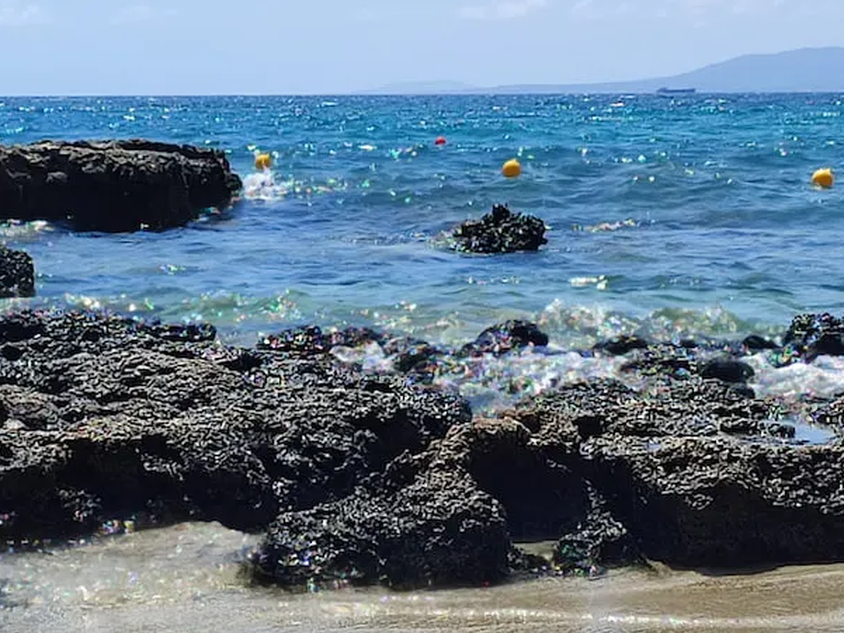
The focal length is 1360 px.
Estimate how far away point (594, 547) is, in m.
5.496
